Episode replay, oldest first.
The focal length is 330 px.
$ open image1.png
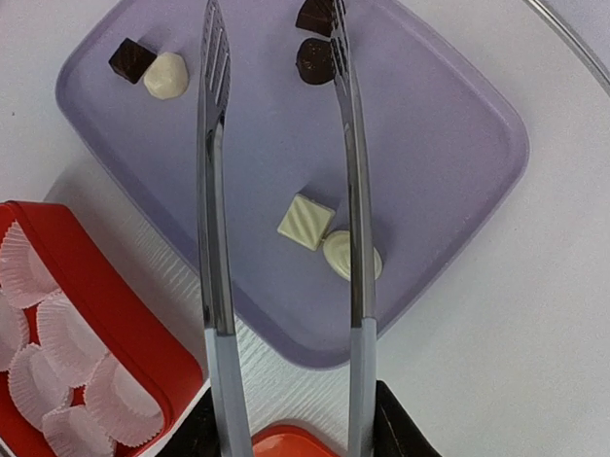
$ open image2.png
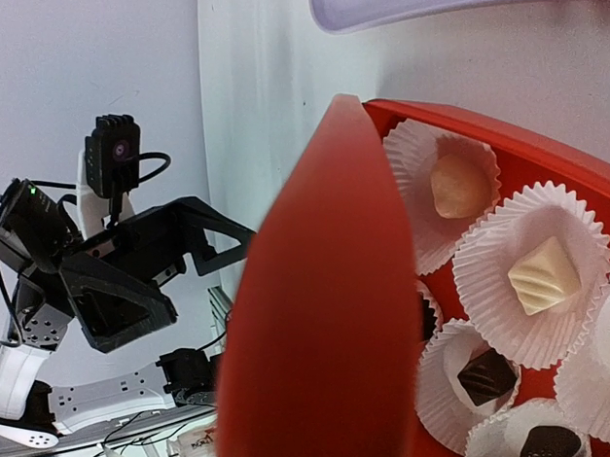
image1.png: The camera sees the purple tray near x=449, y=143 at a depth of twenty centimetres.
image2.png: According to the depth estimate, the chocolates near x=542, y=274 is eleven centimetres from the camera.
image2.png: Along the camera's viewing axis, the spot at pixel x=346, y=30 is nineteen centimetres out.
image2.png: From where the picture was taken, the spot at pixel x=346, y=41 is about twenty-one centimetres away.
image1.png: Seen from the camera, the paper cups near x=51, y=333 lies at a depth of nineteen centimetres.
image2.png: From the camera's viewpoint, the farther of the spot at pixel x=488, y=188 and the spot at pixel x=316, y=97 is the spot at pixel x=316, y=97.
